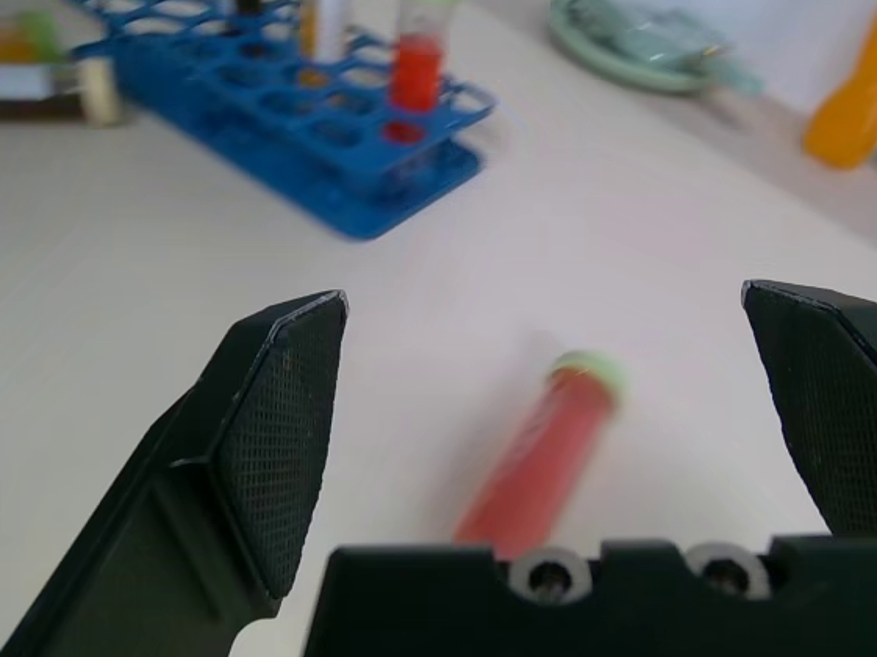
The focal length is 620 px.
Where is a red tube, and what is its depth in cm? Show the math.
Position in the image: (516, 509)
Edge pixels: (515, 440), (578, 478)
Apparent size = sqrt((578 - 515)**2 + (478 - 440)**2) = 74 px
Actual size ~ 2.9 cm
Distance from the camera = focal length * actual size / apparent size = 620 * 2.9 / 74 = 24.3 cm
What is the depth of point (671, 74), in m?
0.603
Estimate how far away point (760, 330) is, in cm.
10.1
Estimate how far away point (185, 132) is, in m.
0.368
